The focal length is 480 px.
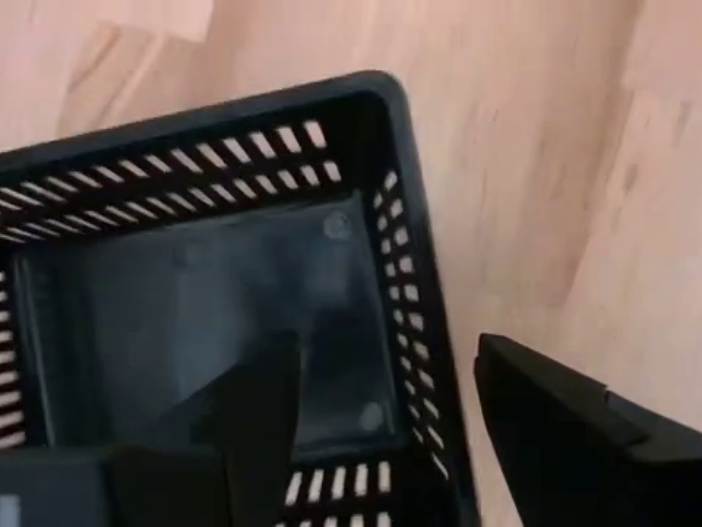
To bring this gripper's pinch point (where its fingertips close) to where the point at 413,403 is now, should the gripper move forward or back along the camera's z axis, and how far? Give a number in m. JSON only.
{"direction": "forward", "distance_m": 0.033}

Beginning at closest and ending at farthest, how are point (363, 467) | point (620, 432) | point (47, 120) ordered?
point (620, 432)
point (363, 467)
point (47, 120)

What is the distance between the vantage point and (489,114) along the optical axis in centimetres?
15.4

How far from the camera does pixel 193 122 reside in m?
0.108

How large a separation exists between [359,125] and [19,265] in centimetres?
13.3

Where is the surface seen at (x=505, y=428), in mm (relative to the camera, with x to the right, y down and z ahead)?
(29, 31, 90)

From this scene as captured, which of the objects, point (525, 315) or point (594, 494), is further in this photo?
point (525, 315)

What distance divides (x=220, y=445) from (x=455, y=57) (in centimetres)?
14.2

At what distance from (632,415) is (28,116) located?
0.203m

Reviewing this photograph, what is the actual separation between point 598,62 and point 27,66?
0.652 feet

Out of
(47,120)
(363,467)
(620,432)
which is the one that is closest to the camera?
(620,432)

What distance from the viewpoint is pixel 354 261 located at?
0.157 meters

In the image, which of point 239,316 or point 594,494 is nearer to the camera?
point 594,494

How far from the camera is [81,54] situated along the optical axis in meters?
0.169

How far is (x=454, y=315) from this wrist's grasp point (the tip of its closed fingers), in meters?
0.051

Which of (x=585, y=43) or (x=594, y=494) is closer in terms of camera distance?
(x=594, y=494)

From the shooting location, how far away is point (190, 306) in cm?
16.2

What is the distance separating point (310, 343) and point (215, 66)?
101 mm

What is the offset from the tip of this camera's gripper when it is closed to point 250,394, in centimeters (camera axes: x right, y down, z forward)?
(-2.5, 0.1, -3.7)

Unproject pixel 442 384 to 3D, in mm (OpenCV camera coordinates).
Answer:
(20, 26, 102)

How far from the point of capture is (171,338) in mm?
162

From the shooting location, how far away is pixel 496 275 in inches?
6.01

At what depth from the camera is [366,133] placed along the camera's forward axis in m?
0.120

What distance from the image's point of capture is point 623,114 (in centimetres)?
15.0

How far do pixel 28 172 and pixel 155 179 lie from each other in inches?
1.15

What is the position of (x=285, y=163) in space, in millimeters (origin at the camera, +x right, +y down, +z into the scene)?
(-18, -28, 132)

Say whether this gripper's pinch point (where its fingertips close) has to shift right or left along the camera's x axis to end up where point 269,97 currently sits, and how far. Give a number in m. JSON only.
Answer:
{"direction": "left", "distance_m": 0.028}
